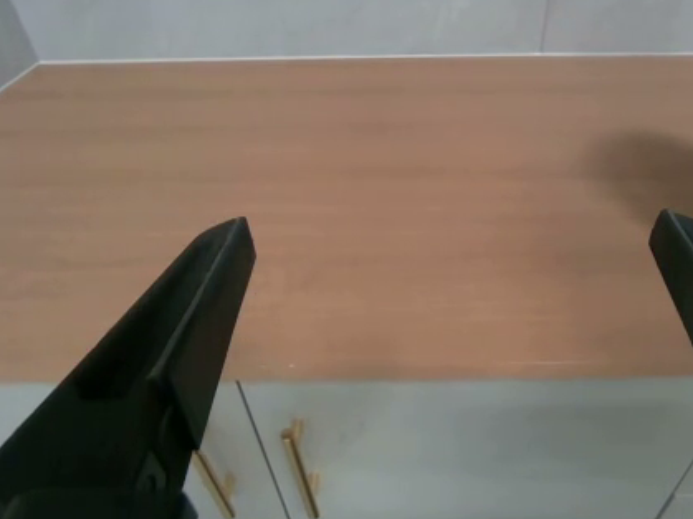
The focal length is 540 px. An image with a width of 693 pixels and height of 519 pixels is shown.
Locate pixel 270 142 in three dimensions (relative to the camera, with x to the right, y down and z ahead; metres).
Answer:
(-0.084, -0.132, 0.618)

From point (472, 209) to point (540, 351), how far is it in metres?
0.175

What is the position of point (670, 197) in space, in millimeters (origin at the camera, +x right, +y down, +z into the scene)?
(312, -60, 477)

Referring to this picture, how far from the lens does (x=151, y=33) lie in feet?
2.696

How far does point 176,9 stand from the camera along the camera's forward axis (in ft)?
2.605

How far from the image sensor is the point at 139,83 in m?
0.781

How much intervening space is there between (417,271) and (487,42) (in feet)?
1.671

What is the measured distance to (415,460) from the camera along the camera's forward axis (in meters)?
0.453

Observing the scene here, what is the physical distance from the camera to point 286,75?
77.4cm

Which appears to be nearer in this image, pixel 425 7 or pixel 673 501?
pixel 673 501

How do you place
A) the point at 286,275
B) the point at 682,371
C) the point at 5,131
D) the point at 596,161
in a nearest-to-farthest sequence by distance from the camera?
the point at 682,371, the point at 286,275, the point at 596,161, the point at 5,131

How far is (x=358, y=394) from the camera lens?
0.377 metres

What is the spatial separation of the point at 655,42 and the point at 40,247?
0.837 meters

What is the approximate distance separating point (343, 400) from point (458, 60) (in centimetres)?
59.4

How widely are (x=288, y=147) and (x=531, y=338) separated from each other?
0.357 m

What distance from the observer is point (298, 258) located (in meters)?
0.455

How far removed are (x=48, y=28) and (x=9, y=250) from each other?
49.1 centimetres

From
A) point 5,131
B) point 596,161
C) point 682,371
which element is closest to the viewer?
point 682,371

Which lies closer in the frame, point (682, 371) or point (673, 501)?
point (682, 371)

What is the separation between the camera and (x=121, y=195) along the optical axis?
55.4 centimetres

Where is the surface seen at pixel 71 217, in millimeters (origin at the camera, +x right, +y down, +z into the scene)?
(-254, -40, 530)

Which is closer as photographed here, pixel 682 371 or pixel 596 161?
pixel 682 371

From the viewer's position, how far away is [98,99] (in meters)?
0.743
